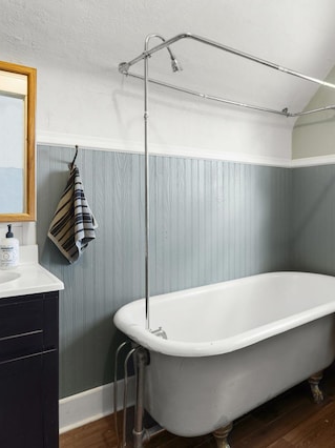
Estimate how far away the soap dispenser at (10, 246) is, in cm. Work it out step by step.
Edge pixels: (9, 223), (9, 268)
Physical size ≈ 20.4 cm
Size in pixels = 268 - 223 = 45 px
Focal length ≈ 350 px
Depth = focal length * physical size / size in pixels = 350 * 20.4 / 45 = 158.7 cm
